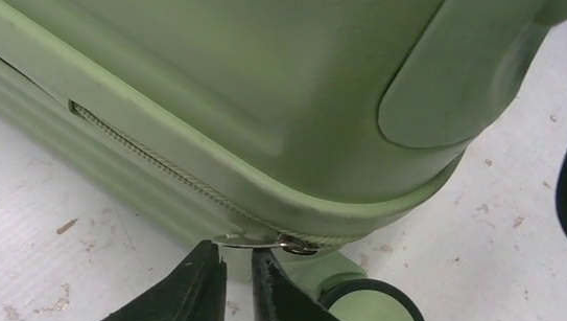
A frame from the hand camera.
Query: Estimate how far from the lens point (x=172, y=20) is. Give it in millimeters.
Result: It's 90 mm away.
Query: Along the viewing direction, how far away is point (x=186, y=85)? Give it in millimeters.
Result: 99 mm.
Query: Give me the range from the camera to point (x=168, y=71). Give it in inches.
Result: 3.9 in from the camera.
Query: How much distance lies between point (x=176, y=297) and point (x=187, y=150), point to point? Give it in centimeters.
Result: Approximately 3.6 cm.
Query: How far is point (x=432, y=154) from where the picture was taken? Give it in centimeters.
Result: Roughly 9.5 cm.
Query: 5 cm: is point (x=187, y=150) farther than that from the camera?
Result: Yes.
